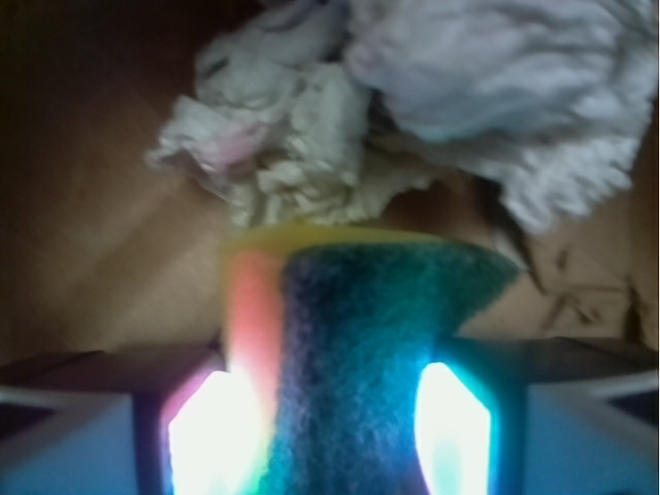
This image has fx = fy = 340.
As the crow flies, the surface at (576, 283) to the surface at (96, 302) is 11.5 cm.
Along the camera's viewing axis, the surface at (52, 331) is 7.1 cm out.
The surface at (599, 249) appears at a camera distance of 8.4 cm.
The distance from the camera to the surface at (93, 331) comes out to 7.3 cm.
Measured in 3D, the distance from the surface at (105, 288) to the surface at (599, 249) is 12.1 cm.
